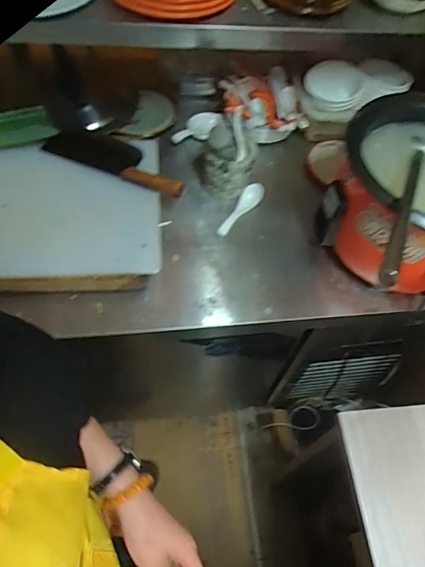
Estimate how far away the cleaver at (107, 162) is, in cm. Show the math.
Edge pixels: (50, 138), (183, 185)
Real span parallel to the image plane ≈ 28.4 cm
Span in pixels = √((183 - 50)² + (185 - 138)²) = 141 px
Focal length ≈ 440 px
Distance = focal length · real span / span in pixels = 440 · 28.4 / 141 = 88.6 cm
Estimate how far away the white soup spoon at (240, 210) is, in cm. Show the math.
Edge pixels: (259, 183), (224, 236)
Real span parallel to the image plane ≈ 13.3 cm
Span in pixels = √((259 - 224)² + (236 - 183)²) = 64 px
Distance = focal length · real span / span in pixels = 440 · 13.3 / 64 = 91.4 cm
